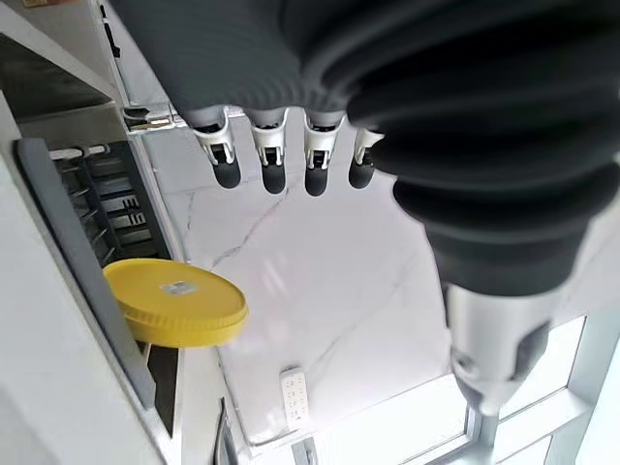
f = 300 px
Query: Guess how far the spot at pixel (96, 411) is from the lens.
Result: Around 15.6 cm.
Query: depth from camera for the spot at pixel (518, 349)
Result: Around 7.1 cm.
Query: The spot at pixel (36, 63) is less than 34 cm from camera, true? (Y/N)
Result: Y.
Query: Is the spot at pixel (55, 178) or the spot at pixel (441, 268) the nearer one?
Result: The spot at pixel (441, 268).
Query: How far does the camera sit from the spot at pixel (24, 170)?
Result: Around 14.6 cm.
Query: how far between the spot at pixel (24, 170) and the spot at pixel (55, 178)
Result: Around 1.6 cm.
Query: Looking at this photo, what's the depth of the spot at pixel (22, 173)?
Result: Around 14.6 cm.
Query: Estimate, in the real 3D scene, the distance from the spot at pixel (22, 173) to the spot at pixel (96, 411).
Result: Around 12.5 cm.
